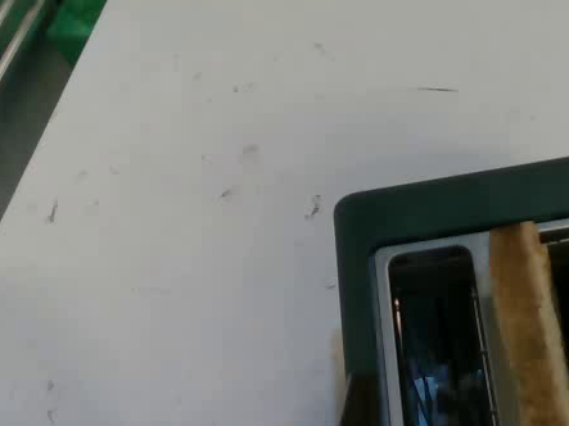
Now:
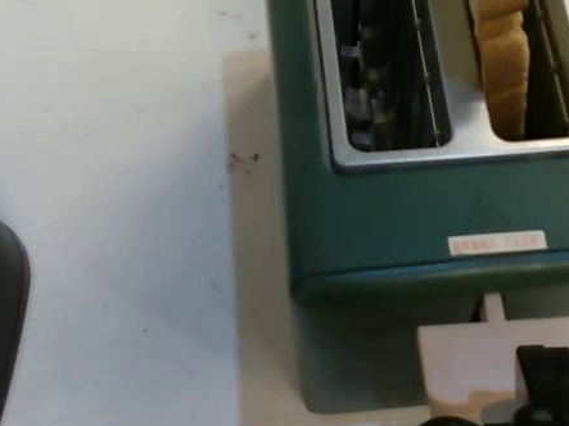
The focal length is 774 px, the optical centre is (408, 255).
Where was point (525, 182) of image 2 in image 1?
out of view
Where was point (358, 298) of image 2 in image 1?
out of view
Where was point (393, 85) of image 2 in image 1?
[482, 414]
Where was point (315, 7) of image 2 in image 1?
[389, 412]
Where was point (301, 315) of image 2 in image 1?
out of view
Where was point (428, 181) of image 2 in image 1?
out of view
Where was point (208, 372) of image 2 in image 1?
out of view
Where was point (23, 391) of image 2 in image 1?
out of view
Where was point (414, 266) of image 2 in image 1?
out of view
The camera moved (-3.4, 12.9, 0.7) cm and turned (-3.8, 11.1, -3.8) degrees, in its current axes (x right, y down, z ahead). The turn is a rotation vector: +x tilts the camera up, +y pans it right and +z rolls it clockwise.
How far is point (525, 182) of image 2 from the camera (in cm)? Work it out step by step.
In image 1: out of view, so can't triangulate
Estimated depth ≈ 25.3 cm
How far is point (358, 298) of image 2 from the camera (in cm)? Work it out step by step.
In image 1: out of view, so can't triangulate
Estimated depth ≈ 24.2 cm
